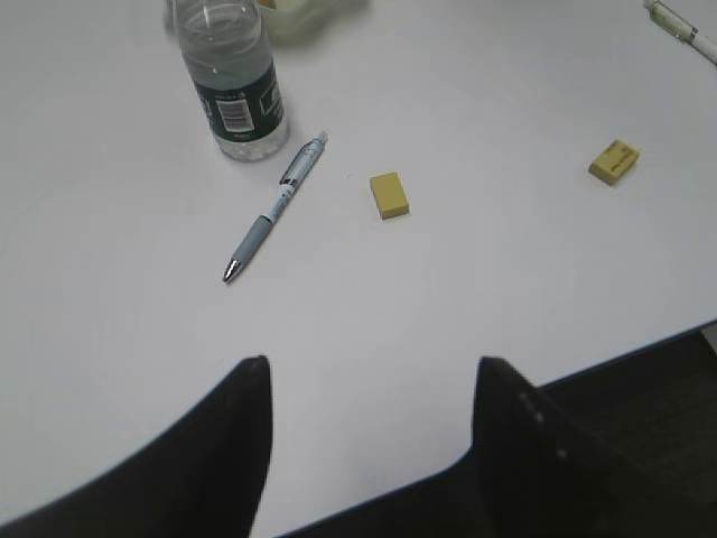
The fingertips would draw even with the bottle near 222,36 after a forward move of 275 millimeters.
The fingertips would draw even with the eraser near 387,187 after a forward move of 296 millimeters.
The fingertips would draw even with the grey-blue pen near 312,150 after a forward move of 333 millimeters.
